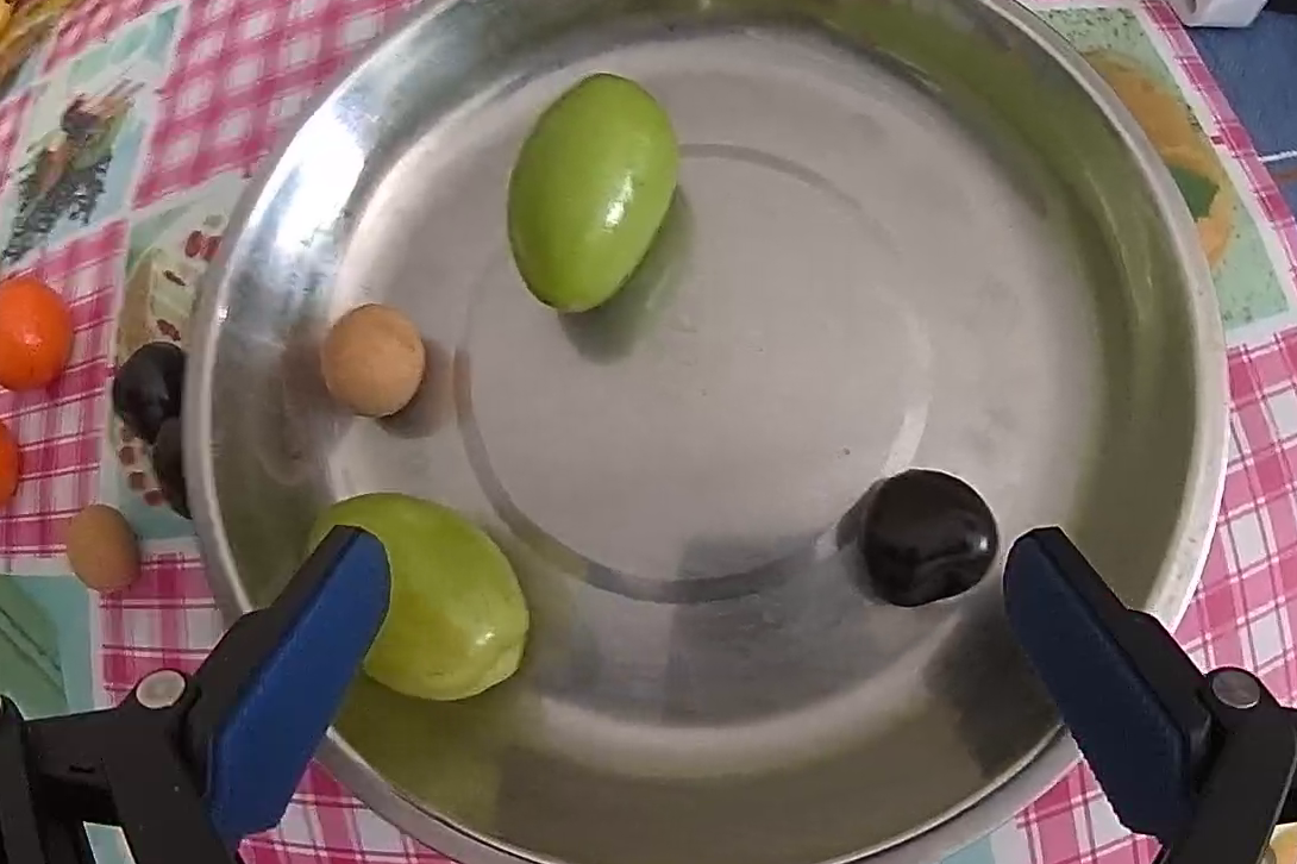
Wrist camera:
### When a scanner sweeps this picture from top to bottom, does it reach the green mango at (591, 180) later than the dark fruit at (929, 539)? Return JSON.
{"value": "no"}

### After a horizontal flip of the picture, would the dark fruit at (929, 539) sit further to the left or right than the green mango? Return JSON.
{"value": "left"}

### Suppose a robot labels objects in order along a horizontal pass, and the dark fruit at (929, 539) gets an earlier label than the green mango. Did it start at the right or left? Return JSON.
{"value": "right"}

